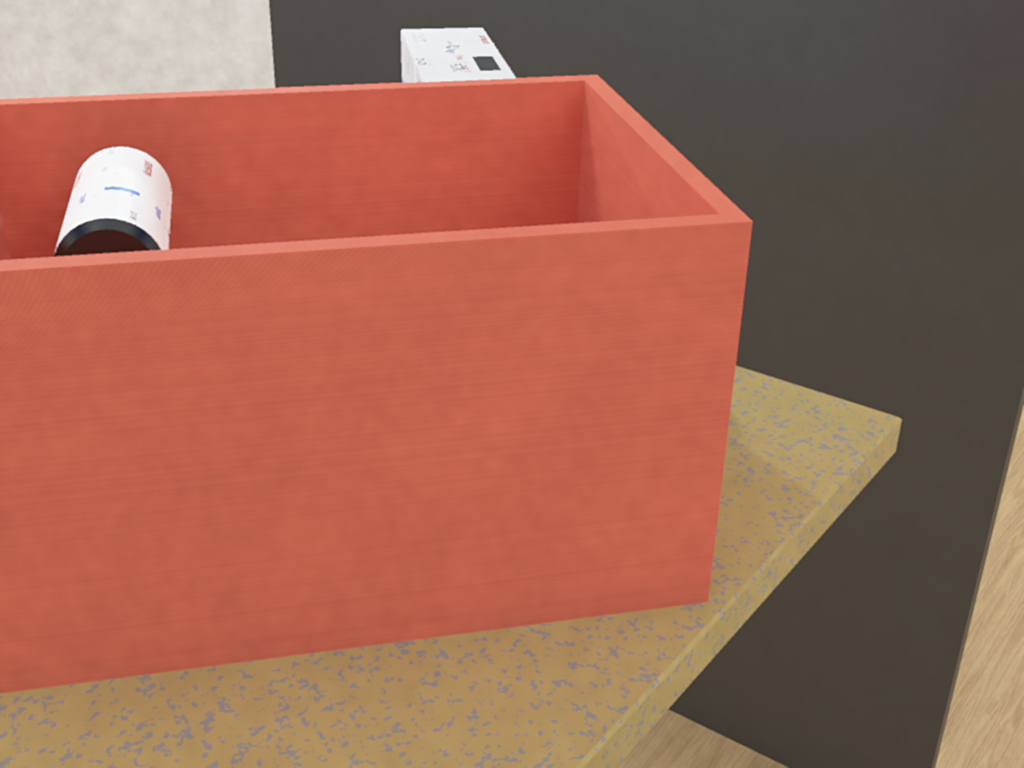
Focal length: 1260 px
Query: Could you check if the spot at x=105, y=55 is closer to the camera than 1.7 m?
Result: no
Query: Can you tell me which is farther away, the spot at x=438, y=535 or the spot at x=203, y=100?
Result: the spot at x=203, y=100
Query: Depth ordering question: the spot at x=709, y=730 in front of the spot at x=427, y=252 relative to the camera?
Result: no
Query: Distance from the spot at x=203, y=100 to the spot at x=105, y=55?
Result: about 3.00 m
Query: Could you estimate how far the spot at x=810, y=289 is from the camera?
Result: about 1.25 m
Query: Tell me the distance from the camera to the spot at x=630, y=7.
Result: about 1.25 m
